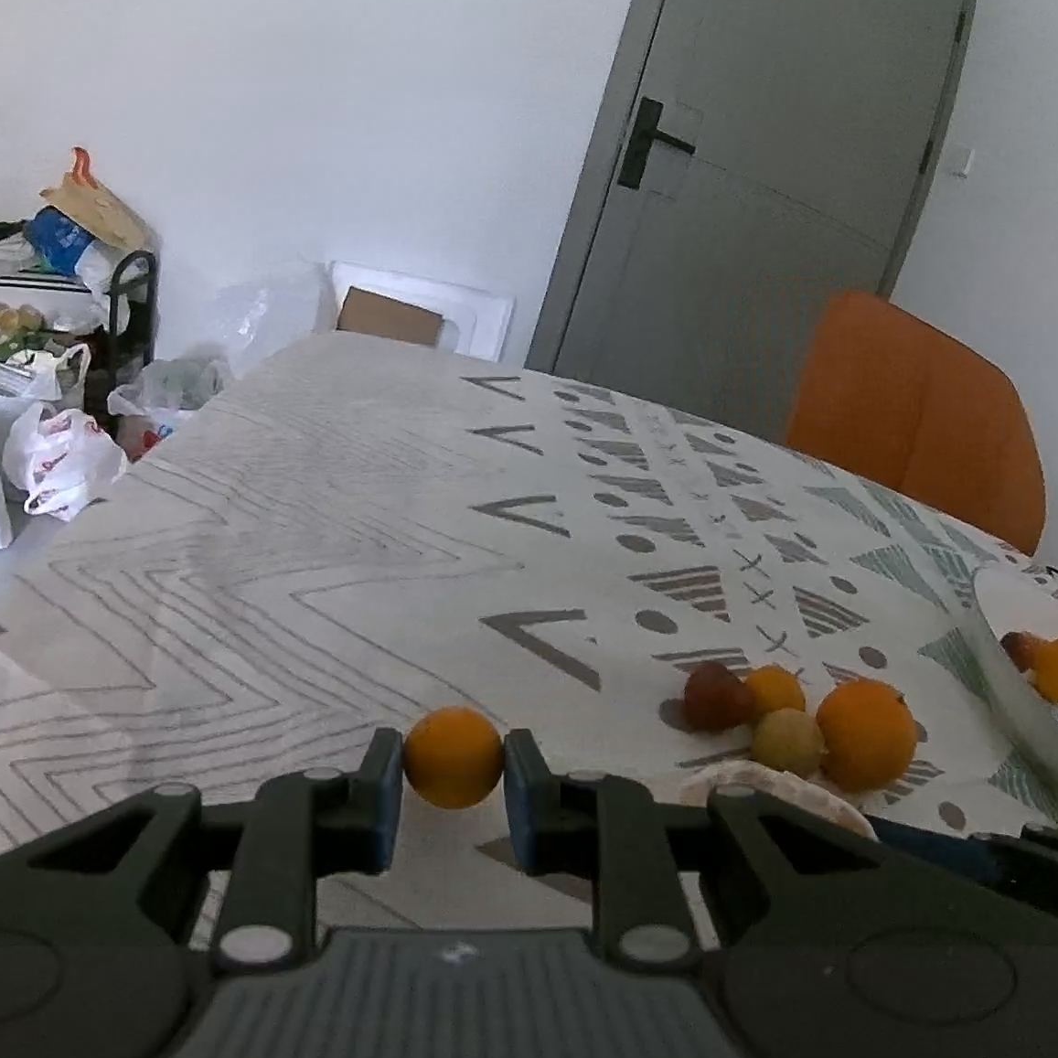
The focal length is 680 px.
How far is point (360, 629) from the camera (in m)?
0.222
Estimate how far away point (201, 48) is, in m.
1.195
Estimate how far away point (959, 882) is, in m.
0.059
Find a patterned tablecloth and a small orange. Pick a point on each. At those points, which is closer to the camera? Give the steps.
Patterned tablecloth: at (318, 560), depth ≈ 24.8 cm
Small orange: at (453, 758), depth ≈ 14.0 cm
Comparison: 14.0 < 24.8
Answer: small orange
